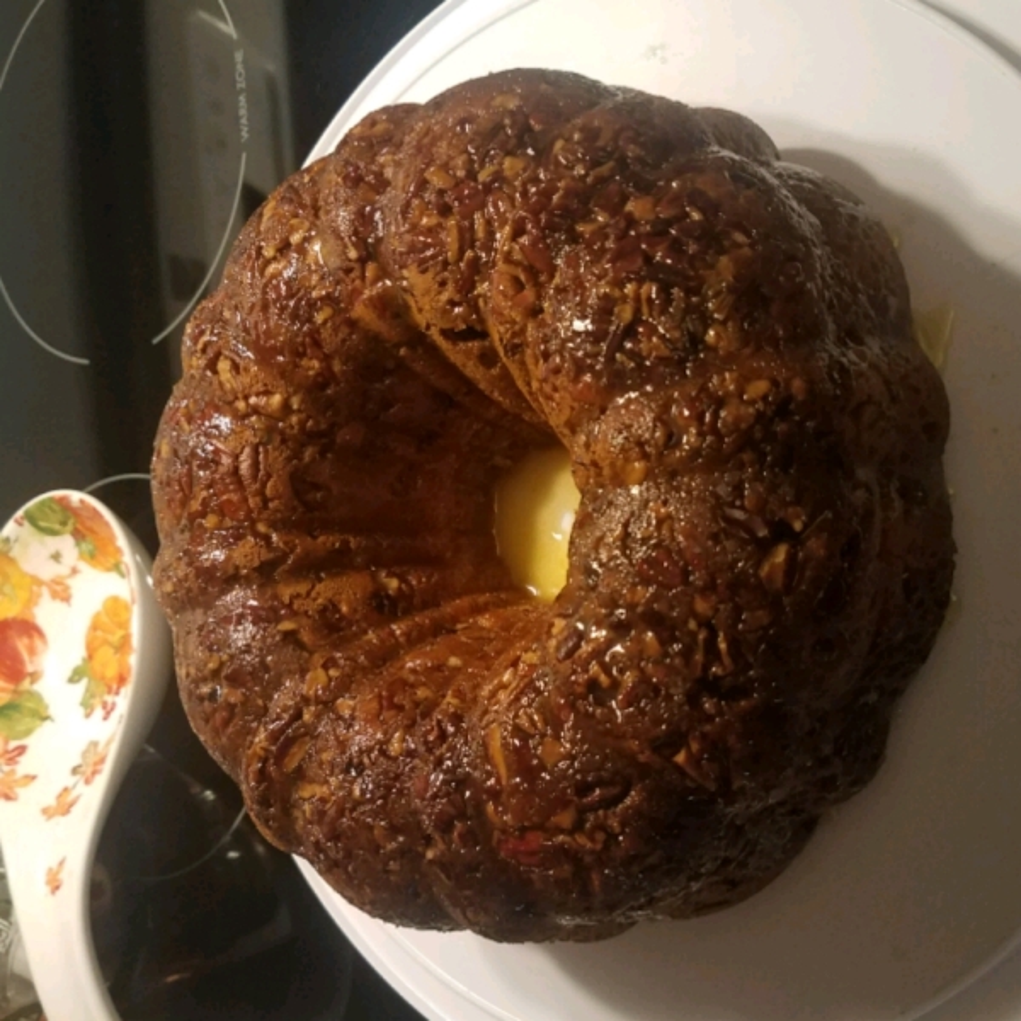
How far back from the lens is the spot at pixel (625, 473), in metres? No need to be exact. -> roughly 0.47 m
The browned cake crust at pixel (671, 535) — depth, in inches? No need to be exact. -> roughly 18 in
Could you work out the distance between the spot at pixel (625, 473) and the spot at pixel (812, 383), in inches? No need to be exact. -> roughly 2 in
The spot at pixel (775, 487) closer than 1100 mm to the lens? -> yes
